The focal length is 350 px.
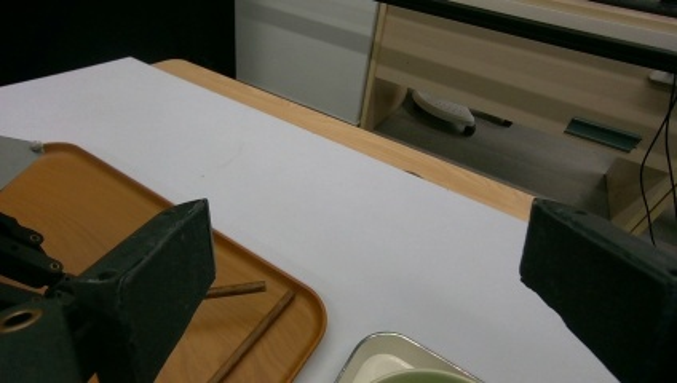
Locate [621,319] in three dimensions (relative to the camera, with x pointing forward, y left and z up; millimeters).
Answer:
(64, -53, -24)

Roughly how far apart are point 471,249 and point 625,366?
29.7 centimetres

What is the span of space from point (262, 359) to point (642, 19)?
135.7 centimetres

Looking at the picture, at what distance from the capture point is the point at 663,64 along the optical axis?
0.78 metres

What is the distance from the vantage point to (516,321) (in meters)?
0.29

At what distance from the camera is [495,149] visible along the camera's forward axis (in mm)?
1776

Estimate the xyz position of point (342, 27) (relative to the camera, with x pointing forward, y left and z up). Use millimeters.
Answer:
(1447, -22, 685)

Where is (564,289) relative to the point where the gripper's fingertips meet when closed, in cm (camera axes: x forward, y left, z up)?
(-3.4, -4.3, -1.6)

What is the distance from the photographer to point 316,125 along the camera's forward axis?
552mm

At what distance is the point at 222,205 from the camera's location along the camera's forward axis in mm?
357

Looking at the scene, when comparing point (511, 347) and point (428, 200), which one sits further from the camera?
point (428, 200)

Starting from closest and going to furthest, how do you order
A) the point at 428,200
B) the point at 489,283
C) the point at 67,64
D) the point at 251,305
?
the point at 251,305
the point at 489,283
the point at 428,200
the point at 67,64

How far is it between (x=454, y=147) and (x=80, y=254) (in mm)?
1687

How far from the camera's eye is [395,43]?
4.602 feet

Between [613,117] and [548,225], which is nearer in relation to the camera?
[548,225]

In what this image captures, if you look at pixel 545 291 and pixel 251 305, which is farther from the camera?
pixel 251 305

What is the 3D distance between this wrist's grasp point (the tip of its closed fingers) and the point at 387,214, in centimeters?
26.7

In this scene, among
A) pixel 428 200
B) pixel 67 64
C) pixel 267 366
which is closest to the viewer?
pixel 267 366

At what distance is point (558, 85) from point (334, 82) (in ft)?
2.91

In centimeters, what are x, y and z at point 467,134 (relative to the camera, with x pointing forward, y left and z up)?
(186.3, -69.8, 30.4)

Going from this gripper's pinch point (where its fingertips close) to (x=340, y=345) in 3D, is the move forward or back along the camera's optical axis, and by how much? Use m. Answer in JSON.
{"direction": "forward", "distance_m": 0.142}

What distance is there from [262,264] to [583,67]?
1.28 meters

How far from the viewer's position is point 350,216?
36.7 centimetres

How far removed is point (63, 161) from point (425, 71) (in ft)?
4.27

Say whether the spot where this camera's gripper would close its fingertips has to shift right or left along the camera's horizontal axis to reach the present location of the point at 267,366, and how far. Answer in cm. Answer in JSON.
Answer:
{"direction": "left", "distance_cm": 5.6}

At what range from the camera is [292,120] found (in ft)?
1.82

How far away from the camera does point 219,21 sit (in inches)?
55.46
